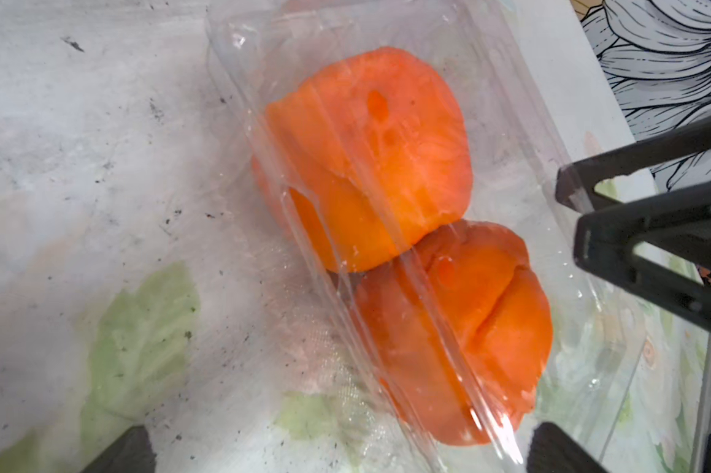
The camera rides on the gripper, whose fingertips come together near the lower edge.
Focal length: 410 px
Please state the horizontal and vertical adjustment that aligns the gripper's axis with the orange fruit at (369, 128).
It's 0.3 inches to the right and 2.0 inches up in the gripper's frame.
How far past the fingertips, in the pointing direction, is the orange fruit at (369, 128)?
About 2.9 inches, forward only.
